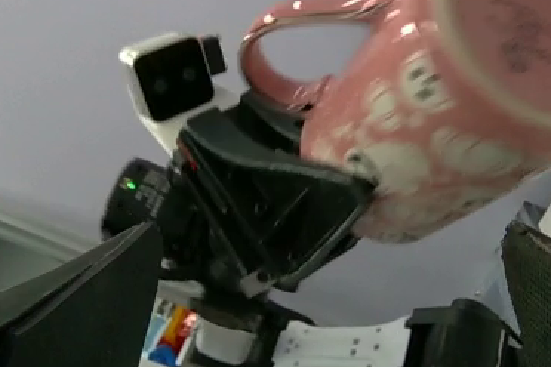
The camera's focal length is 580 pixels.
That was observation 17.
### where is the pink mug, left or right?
right

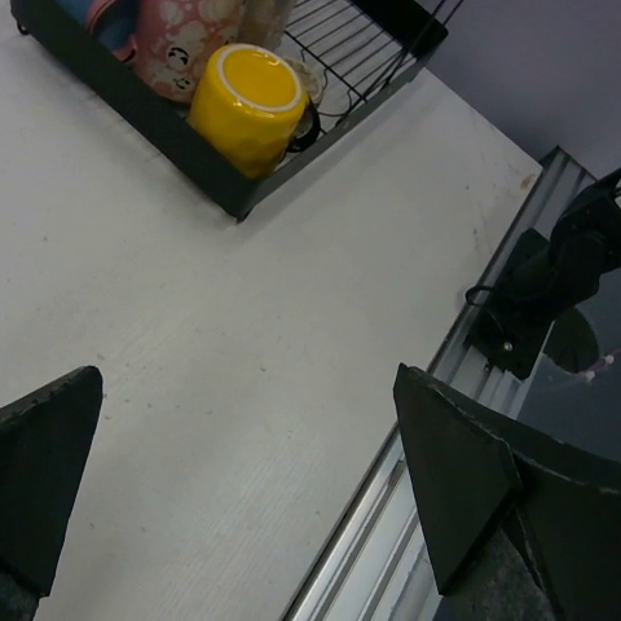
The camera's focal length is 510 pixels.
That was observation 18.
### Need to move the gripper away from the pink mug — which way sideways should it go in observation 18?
right

